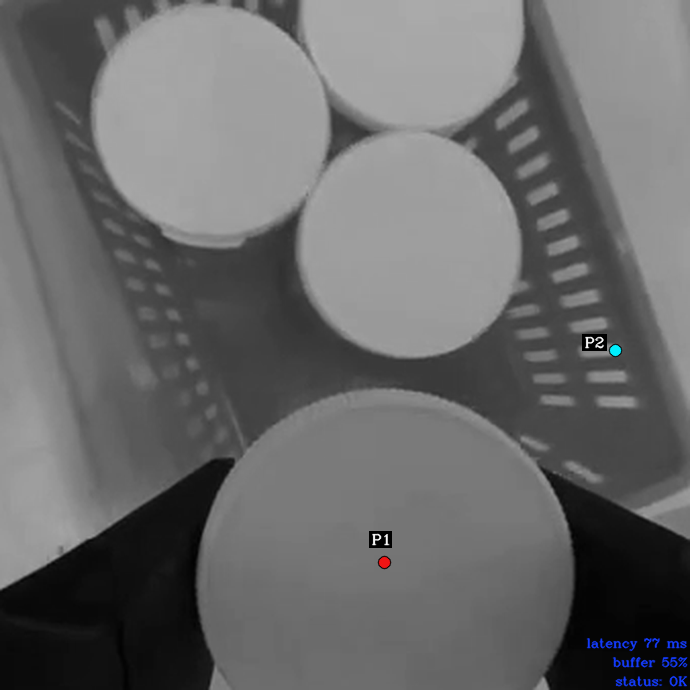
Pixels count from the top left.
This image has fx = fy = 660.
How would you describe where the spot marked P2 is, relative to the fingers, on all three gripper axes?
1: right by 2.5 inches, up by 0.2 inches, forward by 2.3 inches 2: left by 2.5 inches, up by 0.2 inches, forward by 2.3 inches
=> 1
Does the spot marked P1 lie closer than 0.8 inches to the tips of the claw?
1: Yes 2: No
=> 2
